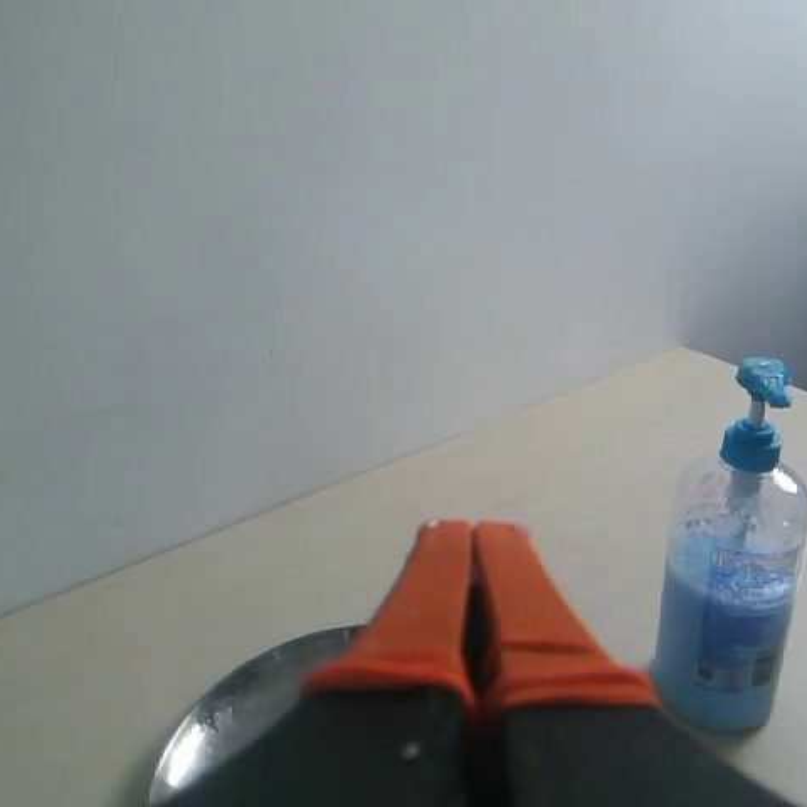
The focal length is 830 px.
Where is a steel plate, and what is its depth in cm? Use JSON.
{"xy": [237, 720], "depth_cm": 56.8}
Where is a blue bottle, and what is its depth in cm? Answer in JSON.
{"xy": [728, 579], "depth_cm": 52.0}
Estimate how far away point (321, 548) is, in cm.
75.2
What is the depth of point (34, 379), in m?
0.622
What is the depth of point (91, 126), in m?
0.589
